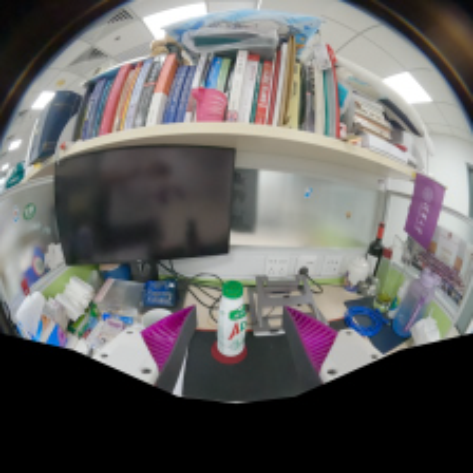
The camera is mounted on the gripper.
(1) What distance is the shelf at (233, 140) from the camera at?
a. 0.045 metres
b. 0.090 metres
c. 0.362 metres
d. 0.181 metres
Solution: c
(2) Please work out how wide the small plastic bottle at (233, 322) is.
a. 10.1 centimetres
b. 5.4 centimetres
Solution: b
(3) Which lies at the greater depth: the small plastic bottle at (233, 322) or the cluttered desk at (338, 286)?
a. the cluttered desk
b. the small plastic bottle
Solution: a
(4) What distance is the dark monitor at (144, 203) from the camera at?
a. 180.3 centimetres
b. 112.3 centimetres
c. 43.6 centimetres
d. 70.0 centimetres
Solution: c
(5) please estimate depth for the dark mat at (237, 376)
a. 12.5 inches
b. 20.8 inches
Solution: a
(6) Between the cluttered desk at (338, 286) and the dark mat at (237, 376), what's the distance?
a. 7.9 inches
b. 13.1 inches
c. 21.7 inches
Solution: c
